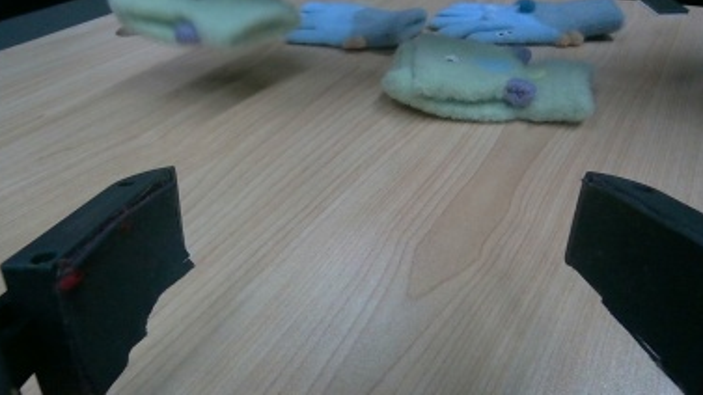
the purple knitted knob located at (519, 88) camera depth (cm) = 21.8
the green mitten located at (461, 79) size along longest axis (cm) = 10.9
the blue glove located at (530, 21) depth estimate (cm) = 31.0
